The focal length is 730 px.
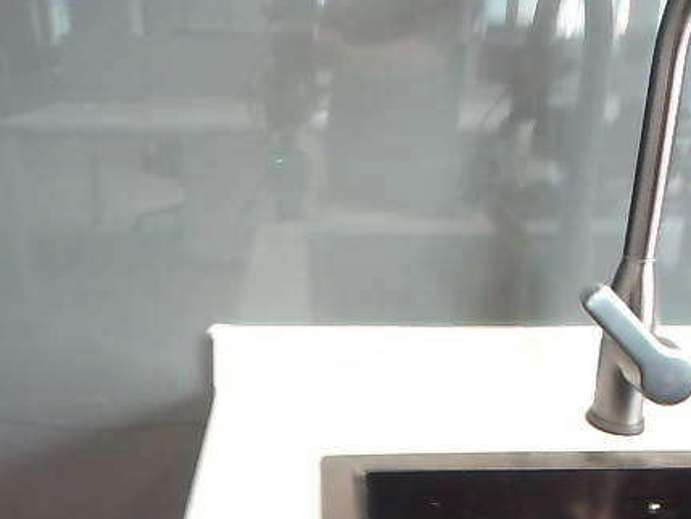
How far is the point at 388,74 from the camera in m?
0.593

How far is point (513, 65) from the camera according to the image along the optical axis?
597 mm

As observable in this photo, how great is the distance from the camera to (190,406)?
0.666 meters

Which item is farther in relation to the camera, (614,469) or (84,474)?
(84,474)

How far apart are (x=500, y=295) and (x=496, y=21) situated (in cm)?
23.4

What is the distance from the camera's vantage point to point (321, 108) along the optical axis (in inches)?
23.53

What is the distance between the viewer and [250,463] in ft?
1.771

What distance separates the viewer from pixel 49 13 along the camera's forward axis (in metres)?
0.561

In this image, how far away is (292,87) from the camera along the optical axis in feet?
1.939

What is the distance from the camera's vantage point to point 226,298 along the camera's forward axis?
0.640 meters

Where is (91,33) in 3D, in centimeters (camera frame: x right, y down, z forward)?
(-19.6, -17.4, 56.7)

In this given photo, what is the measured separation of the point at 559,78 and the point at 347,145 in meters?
0.183

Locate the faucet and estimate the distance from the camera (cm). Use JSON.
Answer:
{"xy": [643, 200], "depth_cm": 56.4}

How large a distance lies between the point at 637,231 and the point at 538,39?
17.2 centimetres

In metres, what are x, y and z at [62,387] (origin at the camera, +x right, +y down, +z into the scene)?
(-0.252, 0.114, 0.652)

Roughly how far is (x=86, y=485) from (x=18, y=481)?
0.198ft
